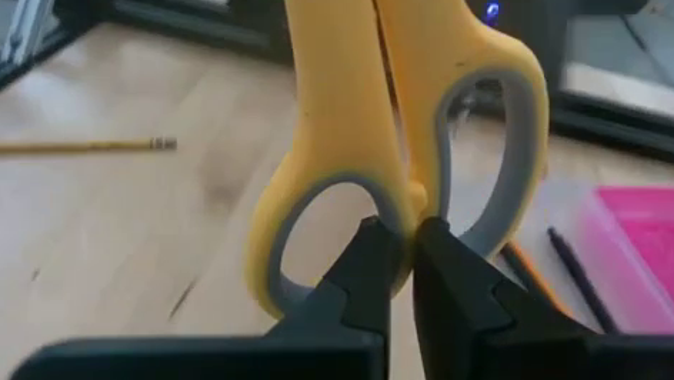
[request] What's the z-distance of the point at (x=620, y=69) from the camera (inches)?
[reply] 98.8 inches.
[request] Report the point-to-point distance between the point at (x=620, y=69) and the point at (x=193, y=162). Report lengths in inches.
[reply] 111.4 inches.
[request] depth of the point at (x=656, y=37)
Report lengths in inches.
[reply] 121.5 inches.
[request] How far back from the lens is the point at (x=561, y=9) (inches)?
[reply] 5.8 inches.
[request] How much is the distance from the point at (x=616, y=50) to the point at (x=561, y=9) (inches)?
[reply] 130.1 inches.
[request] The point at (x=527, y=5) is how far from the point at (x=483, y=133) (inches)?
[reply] 12.1 inches.
